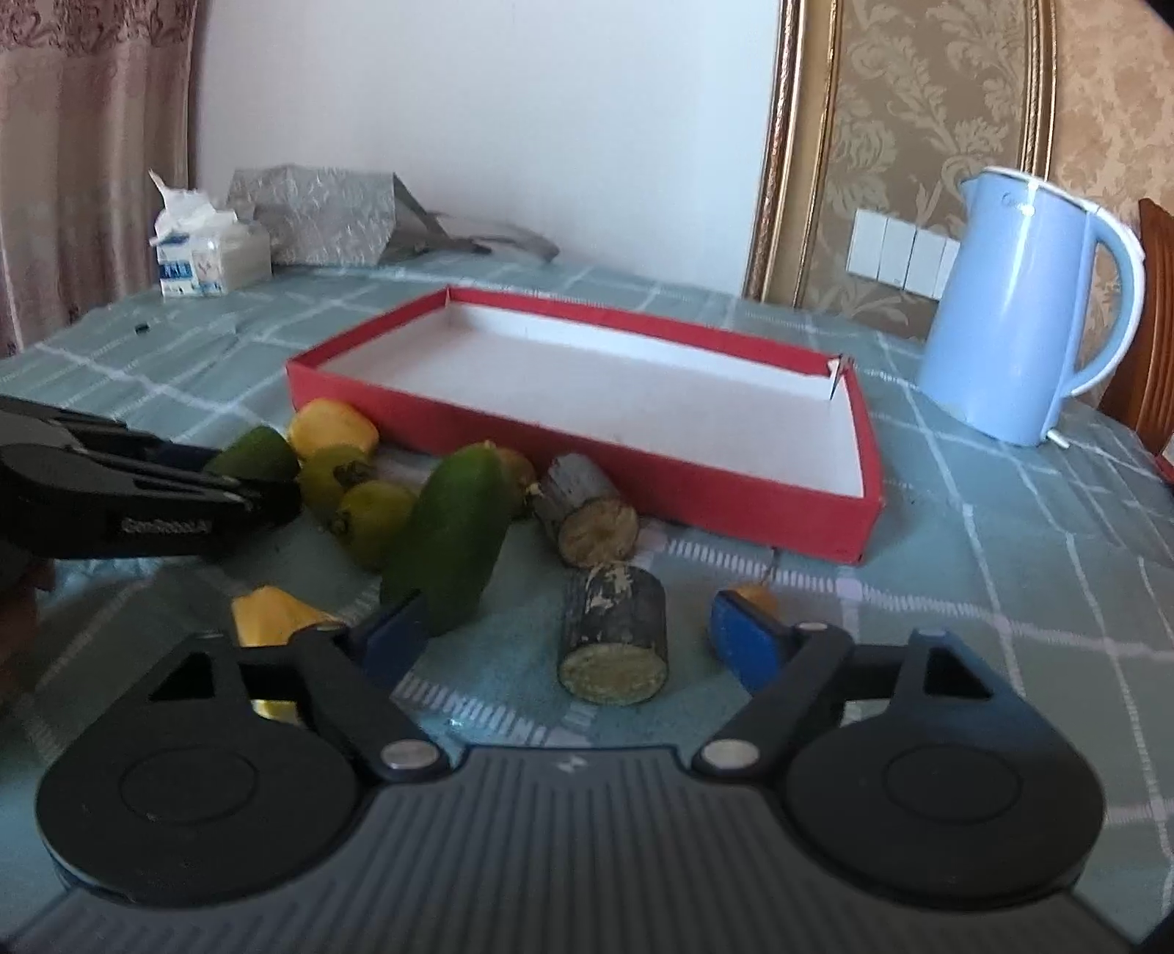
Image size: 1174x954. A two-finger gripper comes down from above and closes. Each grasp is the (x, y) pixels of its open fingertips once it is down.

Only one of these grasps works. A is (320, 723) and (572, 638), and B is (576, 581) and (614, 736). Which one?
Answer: B

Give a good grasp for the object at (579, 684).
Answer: [[517, 713], [677, 597]]

